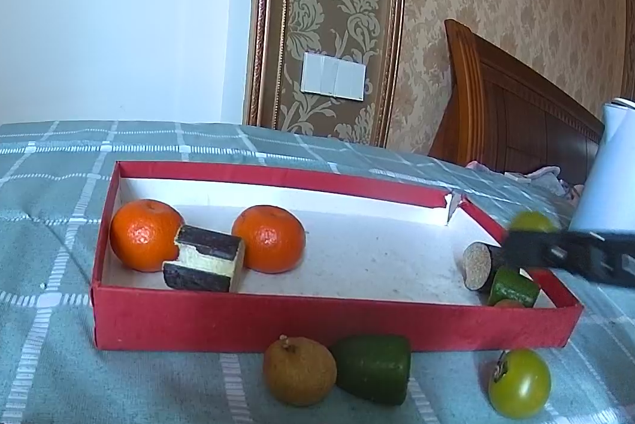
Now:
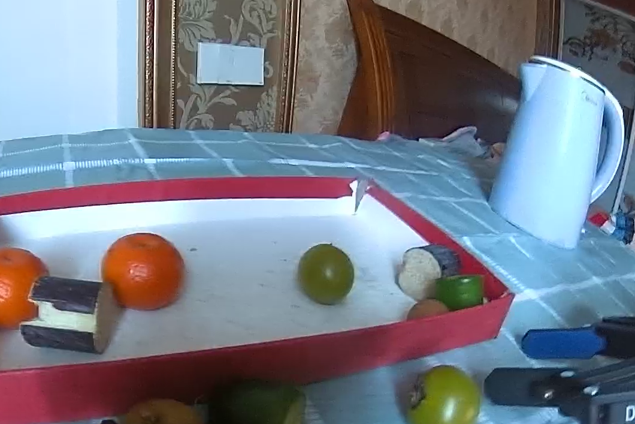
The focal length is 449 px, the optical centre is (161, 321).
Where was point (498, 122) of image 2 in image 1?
[580, 165]
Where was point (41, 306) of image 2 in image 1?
[184, 249]
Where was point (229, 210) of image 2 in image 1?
[337, 204]
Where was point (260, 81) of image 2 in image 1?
[359, 97]
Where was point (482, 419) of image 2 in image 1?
[549, 408]
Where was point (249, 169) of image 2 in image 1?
[352, 174]
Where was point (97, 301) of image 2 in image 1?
[238, 251]
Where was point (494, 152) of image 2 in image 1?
[574, 193]
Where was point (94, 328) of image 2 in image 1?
[232, 273]
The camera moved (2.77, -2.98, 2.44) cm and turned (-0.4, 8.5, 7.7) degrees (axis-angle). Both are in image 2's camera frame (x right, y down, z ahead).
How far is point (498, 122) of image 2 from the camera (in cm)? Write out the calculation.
Same point in image 1: (580, 165)
Lens distortion: too large to triangulate
Depth by eye ≈ 141.7 cm
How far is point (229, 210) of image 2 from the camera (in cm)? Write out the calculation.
Same point in image 1: (337, 204)
Lens distortion: too large to triangulate
Depth by eye ≈ 34.0 cm
